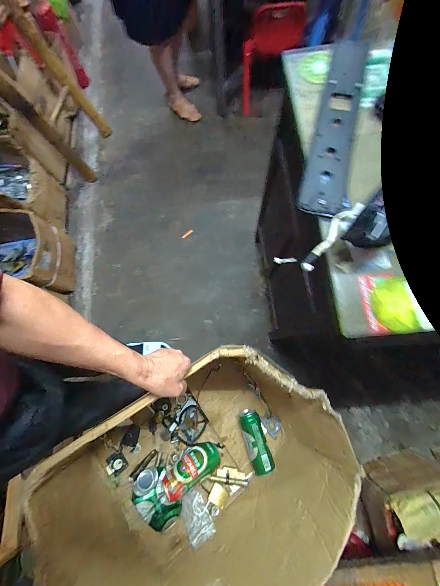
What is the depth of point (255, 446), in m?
0.643
